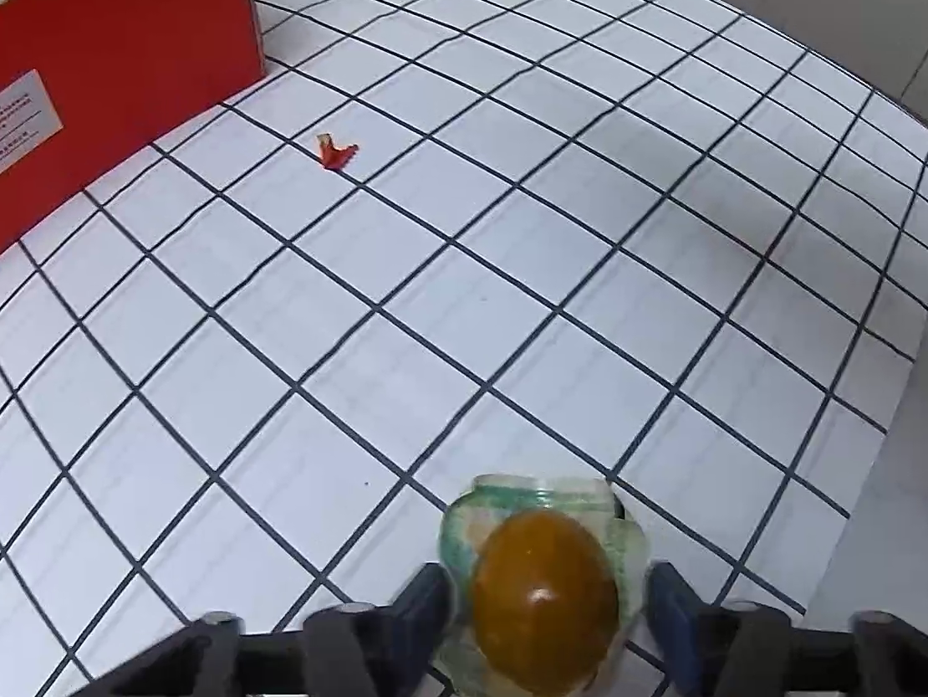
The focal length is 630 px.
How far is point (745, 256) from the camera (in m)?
0.23
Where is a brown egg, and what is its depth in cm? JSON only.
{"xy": [542, 586], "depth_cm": 12.2}
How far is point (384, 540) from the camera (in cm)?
16.9
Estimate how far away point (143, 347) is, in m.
0.18
